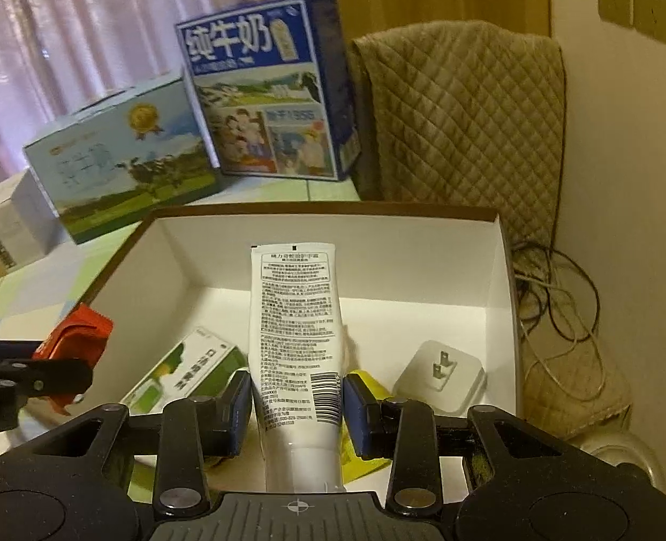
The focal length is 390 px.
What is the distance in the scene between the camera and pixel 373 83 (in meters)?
0.58

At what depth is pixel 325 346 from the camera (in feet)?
0.50

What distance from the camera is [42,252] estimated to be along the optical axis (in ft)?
1.90

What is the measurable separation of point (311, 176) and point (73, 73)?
1247 mm

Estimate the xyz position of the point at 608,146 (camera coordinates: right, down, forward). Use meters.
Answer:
(0.503, -0.227, 0.576)

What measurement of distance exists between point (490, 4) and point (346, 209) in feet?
1.84

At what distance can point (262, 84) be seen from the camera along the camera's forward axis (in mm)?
515

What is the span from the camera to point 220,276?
43.9cm

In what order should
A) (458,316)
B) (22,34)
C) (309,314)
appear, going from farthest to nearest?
(22,34)
(458,316)
(309,314)

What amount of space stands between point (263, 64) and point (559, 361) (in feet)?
2.34

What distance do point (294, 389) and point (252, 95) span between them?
1.659 ft

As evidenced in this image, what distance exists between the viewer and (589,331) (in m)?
0.69

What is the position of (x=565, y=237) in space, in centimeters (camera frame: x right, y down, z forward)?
(52.2, -7.9, 78.9)

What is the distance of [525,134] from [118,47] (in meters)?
1.36

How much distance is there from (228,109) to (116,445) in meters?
0.58

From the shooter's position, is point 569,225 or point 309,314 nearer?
point 309,314

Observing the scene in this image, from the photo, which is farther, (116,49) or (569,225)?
(116,49)

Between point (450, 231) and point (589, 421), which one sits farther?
point (589, 421)

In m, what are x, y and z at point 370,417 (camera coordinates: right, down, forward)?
(0.010, 0.037, 0.098)

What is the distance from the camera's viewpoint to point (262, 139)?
0.59 meters

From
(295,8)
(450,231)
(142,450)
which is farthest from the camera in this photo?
(295,8)

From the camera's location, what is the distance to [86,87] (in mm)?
1212

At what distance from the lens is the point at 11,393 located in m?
0.11
